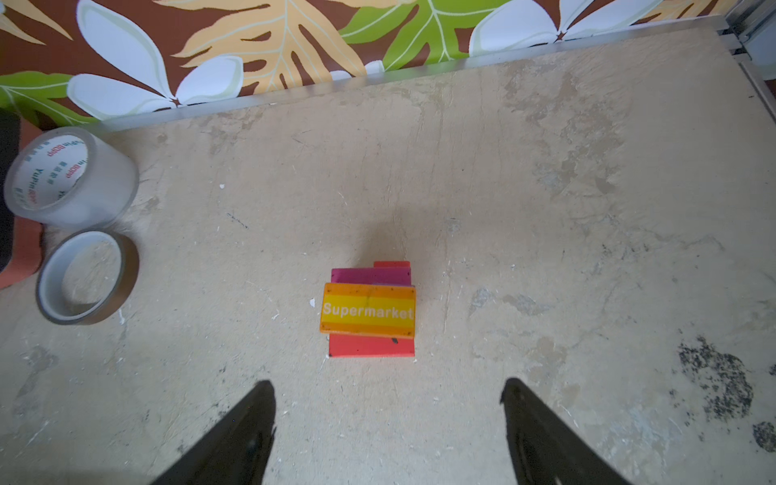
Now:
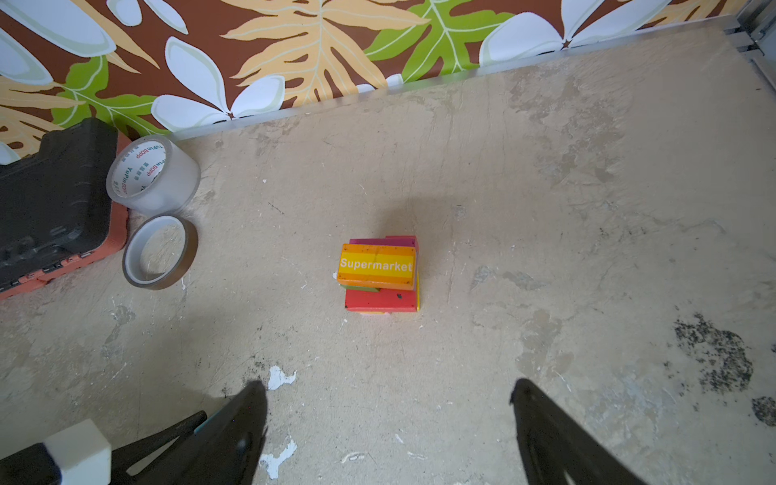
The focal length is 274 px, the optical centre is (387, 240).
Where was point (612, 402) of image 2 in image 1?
[620, 436]
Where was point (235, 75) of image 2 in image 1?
[179, 53]
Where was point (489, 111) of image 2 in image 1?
[482, 109]
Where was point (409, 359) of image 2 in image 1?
[403, 399]
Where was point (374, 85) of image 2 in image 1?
[350, 72]
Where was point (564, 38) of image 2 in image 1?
[559, 29]
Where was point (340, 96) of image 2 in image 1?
[310, 83]
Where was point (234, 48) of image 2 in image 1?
[174, 18]
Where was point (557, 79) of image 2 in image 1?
[553, 76]
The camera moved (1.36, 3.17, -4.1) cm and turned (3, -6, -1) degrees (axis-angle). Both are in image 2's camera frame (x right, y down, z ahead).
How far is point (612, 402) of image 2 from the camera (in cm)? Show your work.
Match in image 1: (620, 436)
Lens distortion: small, but non-square pixels can throw off triangulation
Estimated depth ≈ 22.6 cm
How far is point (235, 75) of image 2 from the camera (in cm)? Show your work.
Match in image 1: (179, 53)
Lens distortion: small, but non-square pixels can throw off triangulation
Estimated depth ≈ 38.3 cm
